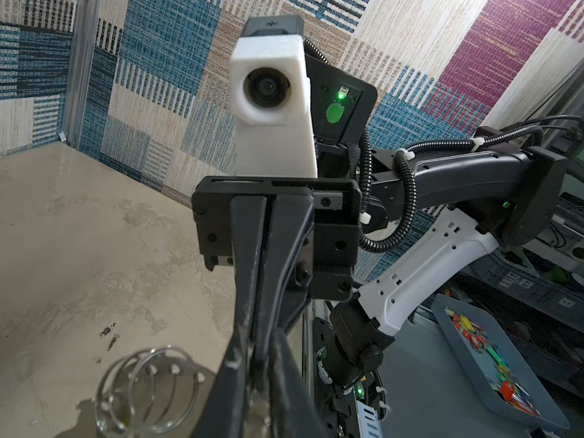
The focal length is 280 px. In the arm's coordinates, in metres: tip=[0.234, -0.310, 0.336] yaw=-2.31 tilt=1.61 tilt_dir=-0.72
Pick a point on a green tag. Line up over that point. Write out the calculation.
Green tag: at (335, 111)
Going straight down, the gripper lands: below the picture
Offset right in the picture: about 0.044 m
Offset up in the picture: about 0.154 m
Picture right, in the arm's axes = (cos(yaw), sin(yaw)) = (cos(-2.31), sin(-2.31)) = (-0.674, -0.739)
Picture up, in the arm's axes = (-sin(yaw), cos(yaw)) = (0.739, -0.674)
Move = offset right * picture right + offset up * picture up = 0.044 * (-0.674, -0.739) + 0.154 * (0.739, -0.674) = (0.084, -0.136) m
Target = tip + move = (0.234, -0.310) + (0.084, -0.136) = (0.318, -0.446) m
Length of the move = sqrt(0.084^2 + (-0.136)^2) = 0.160 m
Already lined up (within 0.02 m)? 0.160 >= 0.02, so no
